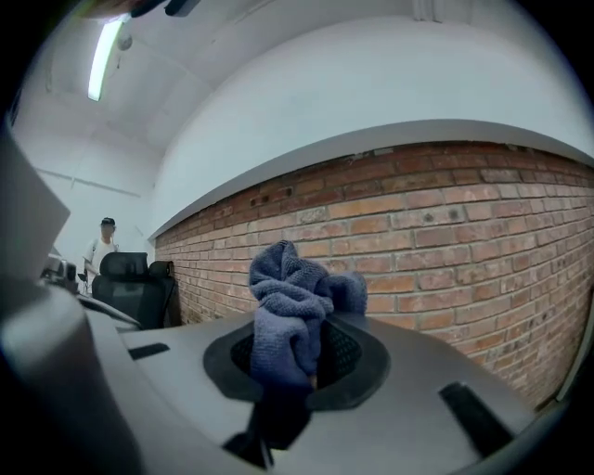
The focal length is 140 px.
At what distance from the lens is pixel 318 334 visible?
0.079 metres

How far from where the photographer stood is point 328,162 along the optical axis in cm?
47.9

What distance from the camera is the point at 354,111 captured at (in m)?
0.308

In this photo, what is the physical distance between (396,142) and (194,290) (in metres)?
1.344

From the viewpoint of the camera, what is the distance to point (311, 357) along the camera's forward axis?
3.02 inches

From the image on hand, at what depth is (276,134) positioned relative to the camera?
426 millimetres

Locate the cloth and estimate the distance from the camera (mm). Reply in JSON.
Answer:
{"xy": [292, 298], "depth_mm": 79}

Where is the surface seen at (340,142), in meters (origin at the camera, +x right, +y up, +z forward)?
(0.115, 0.270, 0.348)

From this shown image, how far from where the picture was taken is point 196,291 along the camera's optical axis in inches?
32.29

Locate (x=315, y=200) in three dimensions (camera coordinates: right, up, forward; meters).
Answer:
(0.055, 0.129, 0.487)

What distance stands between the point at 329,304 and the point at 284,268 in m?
0.038

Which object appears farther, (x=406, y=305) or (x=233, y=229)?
(x=233, y=229)

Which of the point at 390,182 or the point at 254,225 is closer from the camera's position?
the point at 390,182

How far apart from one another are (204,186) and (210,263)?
439 mm

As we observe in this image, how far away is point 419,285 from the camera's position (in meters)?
0.309

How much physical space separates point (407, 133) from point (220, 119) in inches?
42.15

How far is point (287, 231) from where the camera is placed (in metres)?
0.524

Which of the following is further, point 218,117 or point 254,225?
point 218,117
